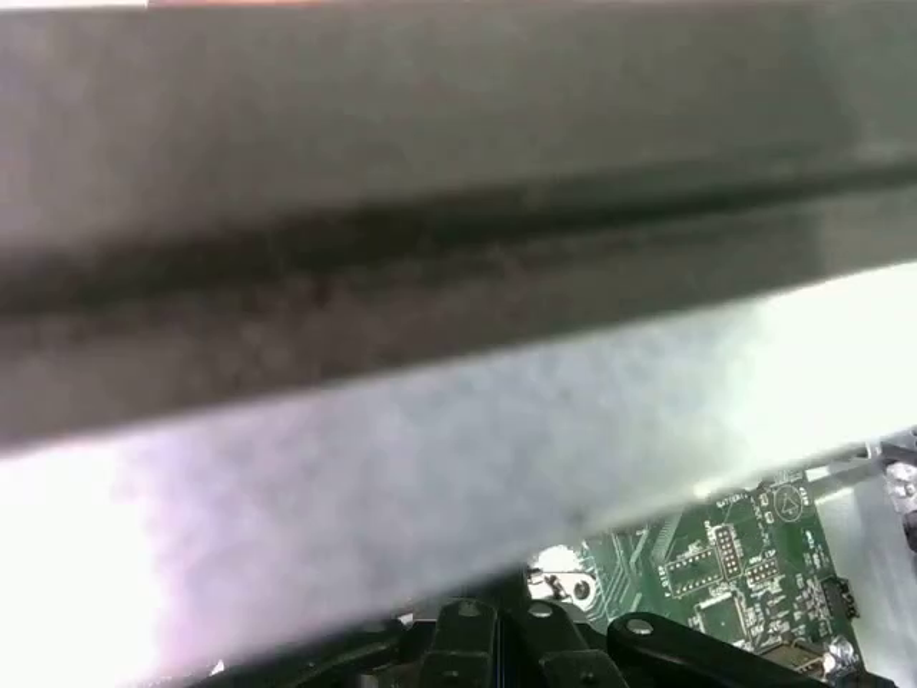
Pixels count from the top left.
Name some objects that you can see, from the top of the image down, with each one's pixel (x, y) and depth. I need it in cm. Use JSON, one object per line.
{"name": "silver metal panel", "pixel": [867, 545], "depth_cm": 22.0}
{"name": "green circuit board", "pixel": [748, 569], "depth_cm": 18.8}

